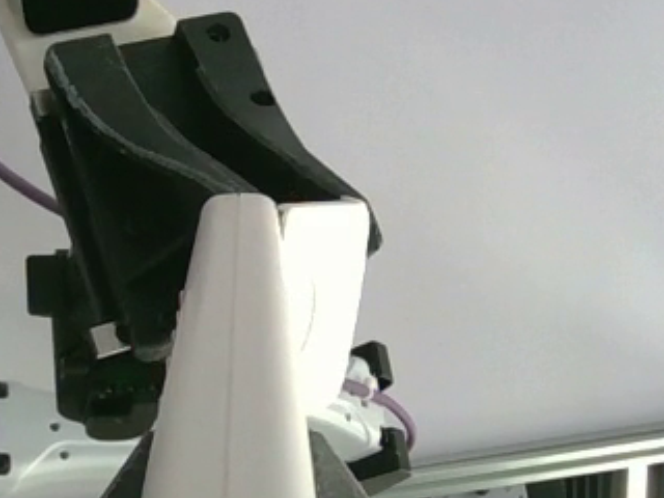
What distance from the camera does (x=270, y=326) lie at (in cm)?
11.7

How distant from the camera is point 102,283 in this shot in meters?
0.27

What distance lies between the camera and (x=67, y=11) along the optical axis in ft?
0.97

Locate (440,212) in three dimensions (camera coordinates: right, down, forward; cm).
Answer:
(10.0, -3.2, 86.4)

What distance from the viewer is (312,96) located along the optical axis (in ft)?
2.68

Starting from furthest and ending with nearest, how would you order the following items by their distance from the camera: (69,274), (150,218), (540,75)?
1. (540,75)
2. (69,274)
3. (150,218)

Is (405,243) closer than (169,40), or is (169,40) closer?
(169,40)

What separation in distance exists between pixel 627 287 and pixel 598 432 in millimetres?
163

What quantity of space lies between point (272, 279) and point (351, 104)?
701 millimetres

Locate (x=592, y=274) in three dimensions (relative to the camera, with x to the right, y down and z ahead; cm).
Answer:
(25.3, 2.8, 90.5)

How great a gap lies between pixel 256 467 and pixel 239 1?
0.74 m

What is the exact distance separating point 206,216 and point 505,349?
2.568ft

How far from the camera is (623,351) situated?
0.94m

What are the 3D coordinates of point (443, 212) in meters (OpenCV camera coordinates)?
(0.102, -0.032, 0.864)

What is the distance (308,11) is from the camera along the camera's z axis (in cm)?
79.2

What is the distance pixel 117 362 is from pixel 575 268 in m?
0.62

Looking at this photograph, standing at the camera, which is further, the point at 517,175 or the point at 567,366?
the point at 567,366

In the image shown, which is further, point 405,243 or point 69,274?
point 405,243

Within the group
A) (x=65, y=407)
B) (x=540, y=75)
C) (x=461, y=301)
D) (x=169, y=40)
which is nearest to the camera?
(x=169, y=40)

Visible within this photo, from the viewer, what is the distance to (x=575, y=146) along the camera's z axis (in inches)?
34.03

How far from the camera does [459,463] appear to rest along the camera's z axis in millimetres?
947

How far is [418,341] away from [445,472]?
150 millimetres

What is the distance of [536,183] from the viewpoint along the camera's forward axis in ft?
2.85
